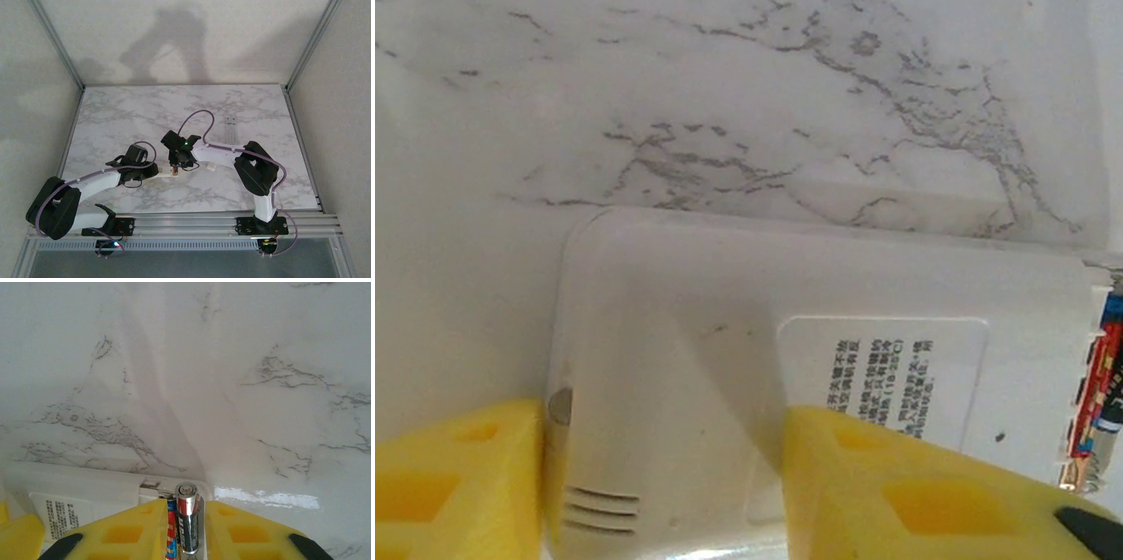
### In the gripper's frame, what is the left/right and up/down move toward the white plastic remote at (681, 338)? Roughly is fine.
right: 0 cm and up: 2 cm

